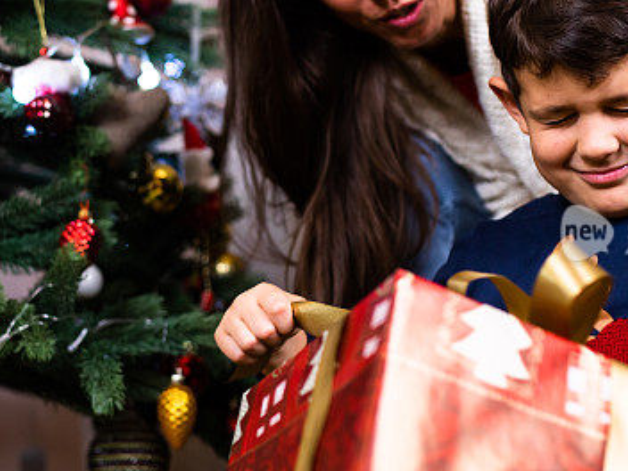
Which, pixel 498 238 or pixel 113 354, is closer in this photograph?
pixel 498 238

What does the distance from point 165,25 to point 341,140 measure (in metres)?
0.40

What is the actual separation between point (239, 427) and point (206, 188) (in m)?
0.91

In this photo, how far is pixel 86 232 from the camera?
1.34 m

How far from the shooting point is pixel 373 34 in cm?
142

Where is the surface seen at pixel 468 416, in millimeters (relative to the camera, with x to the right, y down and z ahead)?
(82, 97, 575)

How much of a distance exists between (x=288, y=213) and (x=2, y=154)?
0.54m

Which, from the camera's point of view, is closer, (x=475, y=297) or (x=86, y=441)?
(x=475, y=297)

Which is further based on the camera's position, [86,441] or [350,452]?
[86,441]

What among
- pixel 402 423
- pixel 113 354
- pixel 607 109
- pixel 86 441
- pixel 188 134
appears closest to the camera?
pixel 402 423

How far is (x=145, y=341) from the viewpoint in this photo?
135cm

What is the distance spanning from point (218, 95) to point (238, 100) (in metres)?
0.36

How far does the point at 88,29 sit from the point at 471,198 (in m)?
0.59

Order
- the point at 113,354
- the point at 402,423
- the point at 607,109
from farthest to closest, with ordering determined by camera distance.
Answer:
1. the point at 113,354
2. the point at 607,109
3. the point at 402,423

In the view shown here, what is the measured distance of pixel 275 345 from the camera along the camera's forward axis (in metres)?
0.82

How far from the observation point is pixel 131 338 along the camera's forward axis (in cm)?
135

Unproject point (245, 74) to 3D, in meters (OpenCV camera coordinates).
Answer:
(-0.09, -0.22, 1.42)

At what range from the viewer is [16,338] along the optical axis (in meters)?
1.30

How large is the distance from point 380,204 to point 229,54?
293mm

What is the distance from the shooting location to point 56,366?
1.36 m

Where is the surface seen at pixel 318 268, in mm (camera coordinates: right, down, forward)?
(5, 42, 1363)

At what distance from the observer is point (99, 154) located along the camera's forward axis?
1.41 metres

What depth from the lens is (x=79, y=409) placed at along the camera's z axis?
4.76 ft
